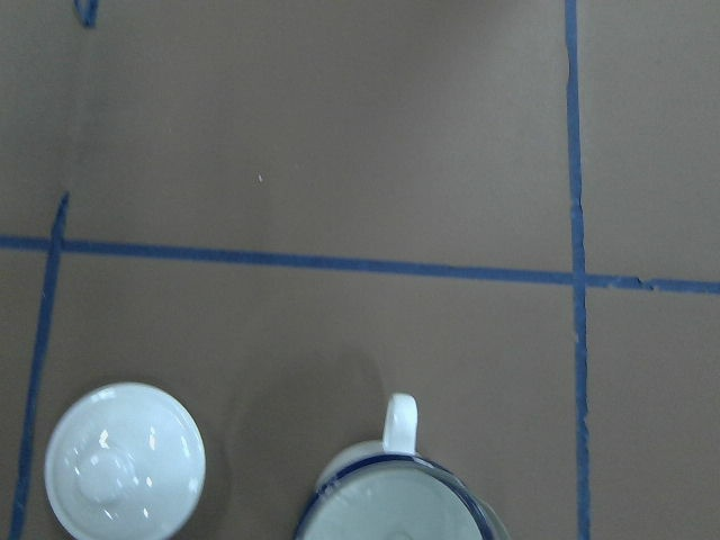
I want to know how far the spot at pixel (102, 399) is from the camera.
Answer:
36.3 cm
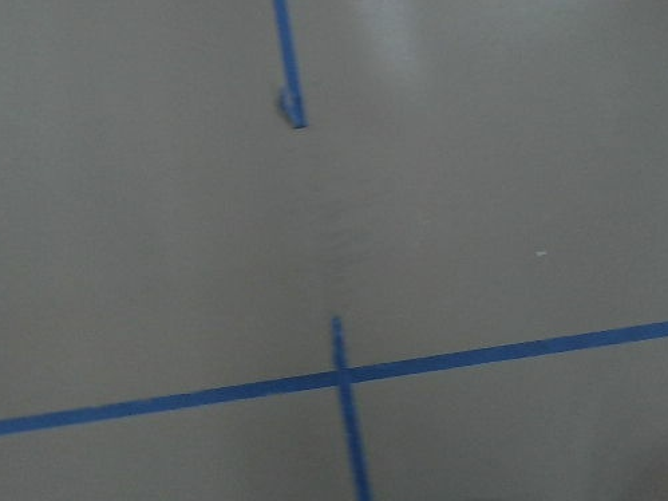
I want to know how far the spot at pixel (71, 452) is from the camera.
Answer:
44.8 cm
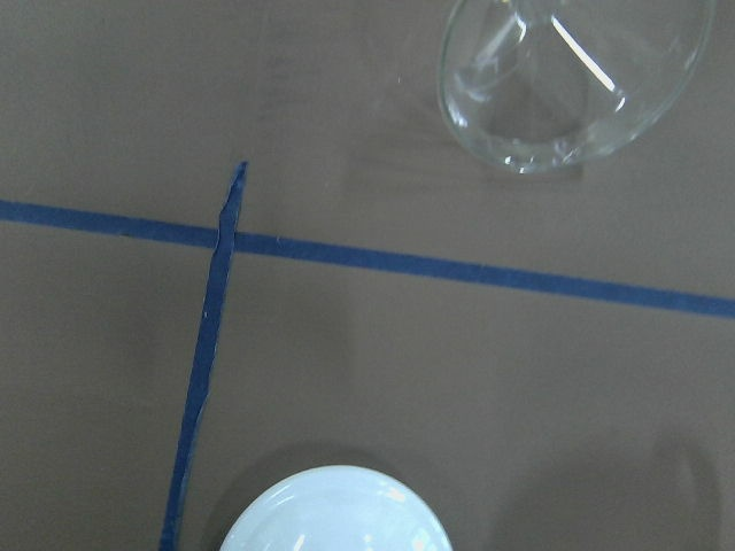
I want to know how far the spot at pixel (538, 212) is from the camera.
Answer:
29.2 cm
